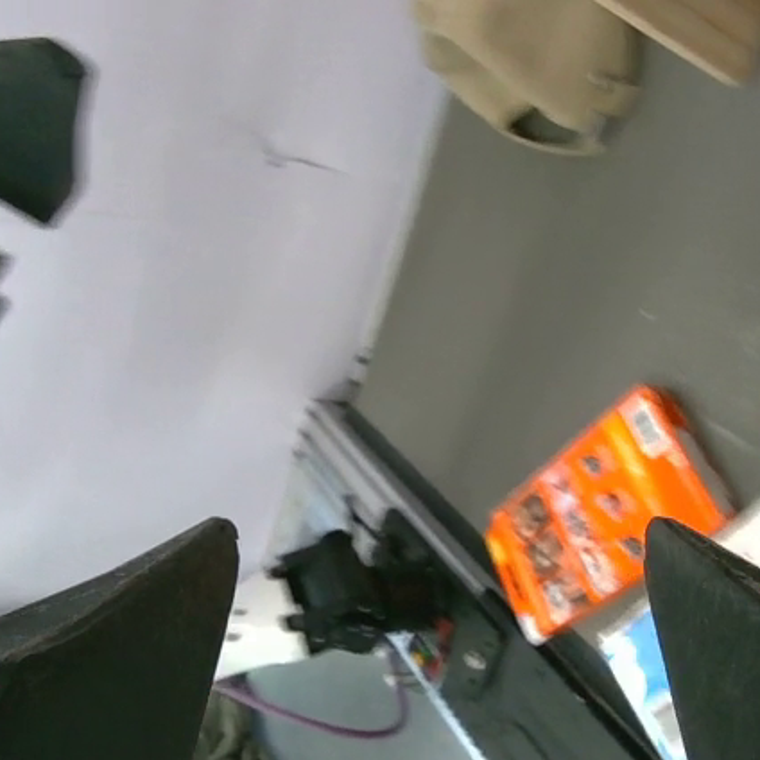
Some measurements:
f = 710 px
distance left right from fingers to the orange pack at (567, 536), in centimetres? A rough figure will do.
That's 8 centimetres to the right.
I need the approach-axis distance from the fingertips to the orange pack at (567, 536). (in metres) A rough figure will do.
0.18 metres.
